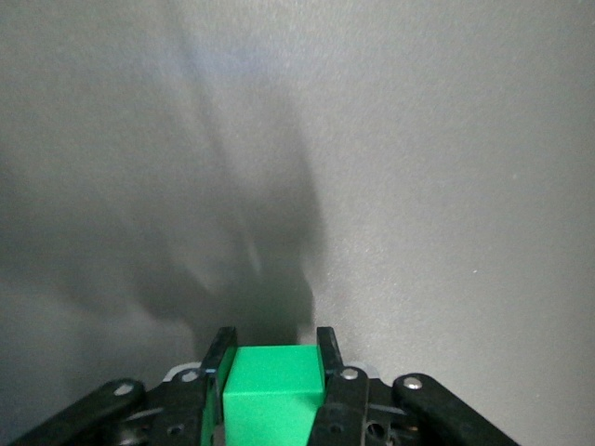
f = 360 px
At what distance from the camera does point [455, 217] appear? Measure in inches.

6.5in

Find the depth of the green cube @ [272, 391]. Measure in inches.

4.9in

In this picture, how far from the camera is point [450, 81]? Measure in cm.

14.8cm

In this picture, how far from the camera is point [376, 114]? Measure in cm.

14.7cm

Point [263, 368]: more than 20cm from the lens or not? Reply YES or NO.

NO

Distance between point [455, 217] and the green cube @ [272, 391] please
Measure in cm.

10.9cm

